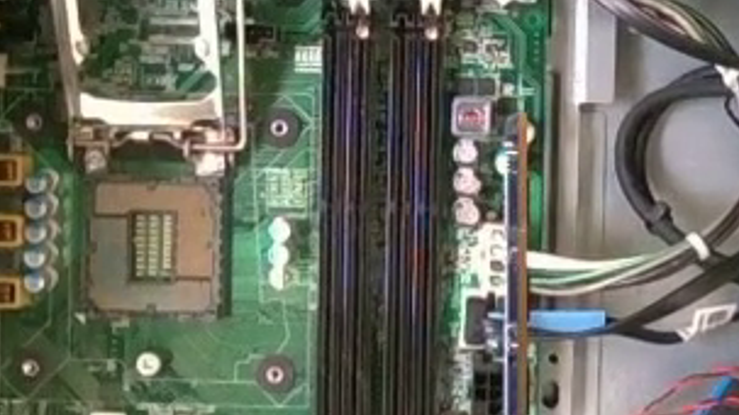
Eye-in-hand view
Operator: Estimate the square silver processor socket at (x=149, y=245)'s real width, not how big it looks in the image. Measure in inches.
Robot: 1.6 inches.
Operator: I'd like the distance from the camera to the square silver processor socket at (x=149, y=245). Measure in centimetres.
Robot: 29.3 centimetres.
